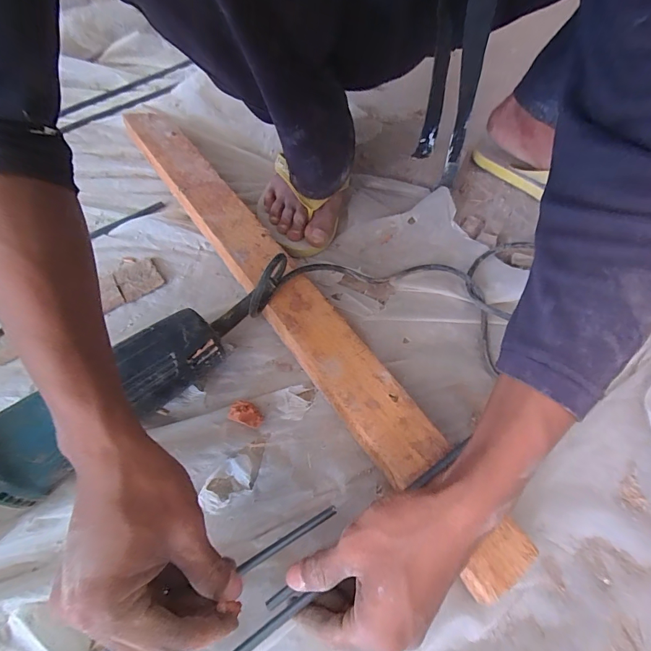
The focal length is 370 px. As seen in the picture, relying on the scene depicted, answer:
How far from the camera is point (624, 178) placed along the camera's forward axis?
0.648 ft

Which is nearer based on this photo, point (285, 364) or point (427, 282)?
point (285, 364)

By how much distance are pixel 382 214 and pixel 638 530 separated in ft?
1.279

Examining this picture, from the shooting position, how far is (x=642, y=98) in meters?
0.188

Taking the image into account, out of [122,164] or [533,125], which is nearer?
[533,125]

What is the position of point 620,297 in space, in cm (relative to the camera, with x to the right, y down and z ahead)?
(14.7, -1.3, 18.7)

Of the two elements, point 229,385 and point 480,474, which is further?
point 229,385

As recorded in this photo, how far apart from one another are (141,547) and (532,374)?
0.217 meters

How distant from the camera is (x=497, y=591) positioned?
0.773 ft

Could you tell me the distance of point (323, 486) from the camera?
0.304 m

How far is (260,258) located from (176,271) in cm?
10.4

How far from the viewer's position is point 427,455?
0.944ft

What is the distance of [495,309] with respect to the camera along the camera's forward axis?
380 mm

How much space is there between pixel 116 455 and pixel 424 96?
2.104 ft

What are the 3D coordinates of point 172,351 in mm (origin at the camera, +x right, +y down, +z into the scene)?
(-123, 23, 301)

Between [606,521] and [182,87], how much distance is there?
2.529 feet

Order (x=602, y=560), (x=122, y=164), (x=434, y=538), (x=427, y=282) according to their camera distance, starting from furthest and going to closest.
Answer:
(x=122, y=164), (x=427, y=282), (x=602, y=560), (x=434, y=538)

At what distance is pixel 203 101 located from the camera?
0.574 meters

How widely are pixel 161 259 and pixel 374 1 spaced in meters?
0.309

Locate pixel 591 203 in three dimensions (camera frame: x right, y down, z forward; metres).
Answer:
(0.145, -0.066, 0.209)

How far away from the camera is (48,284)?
224 millimetres

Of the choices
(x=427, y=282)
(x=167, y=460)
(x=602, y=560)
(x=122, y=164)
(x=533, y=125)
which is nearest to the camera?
(x=167, y=460)

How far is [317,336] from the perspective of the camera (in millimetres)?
343
